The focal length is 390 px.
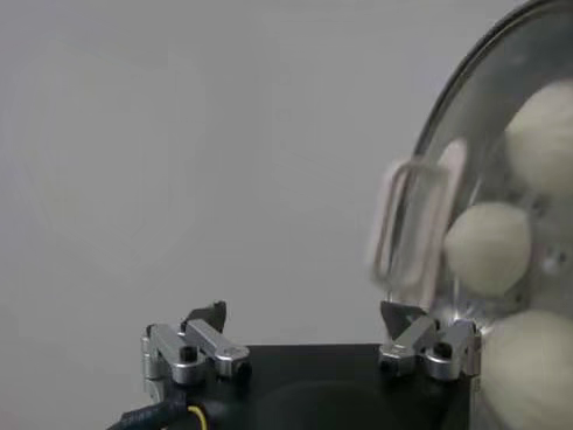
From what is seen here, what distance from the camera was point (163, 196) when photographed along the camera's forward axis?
0.570 m

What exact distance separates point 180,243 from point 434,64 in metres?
0.469

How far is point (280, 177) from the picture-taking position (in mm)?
582

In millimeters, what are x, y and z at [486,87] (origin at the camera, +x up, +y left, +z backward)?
(104, -163, -316)

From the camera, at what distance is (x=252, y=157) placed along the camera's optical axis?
57.9 cm

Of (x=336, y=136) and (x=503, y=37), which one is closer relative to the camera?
(x=503, y=37)

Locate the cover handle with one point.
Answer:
(409, 221)

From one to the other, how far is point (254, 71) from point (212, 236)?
9.95 inches

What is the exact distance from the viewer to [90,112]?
0.564 m

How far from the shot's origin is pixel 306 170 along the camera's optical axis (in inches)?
23.03

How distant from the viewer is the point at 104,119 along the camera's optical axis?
1.855ft

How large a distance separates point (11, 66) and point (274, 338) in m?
0.561

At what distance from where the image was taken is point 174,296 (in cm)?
57.1

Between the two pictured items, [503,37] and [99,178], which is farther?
[99,178]

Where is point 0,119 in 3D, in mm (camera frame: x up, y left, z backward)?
(140, 421, -557)

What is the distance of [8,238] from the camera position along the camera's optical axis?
1.830ft

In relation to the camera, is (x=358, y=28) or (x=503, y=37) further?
(x=358, y=28)

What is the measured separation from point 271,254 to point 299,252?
4.3cm
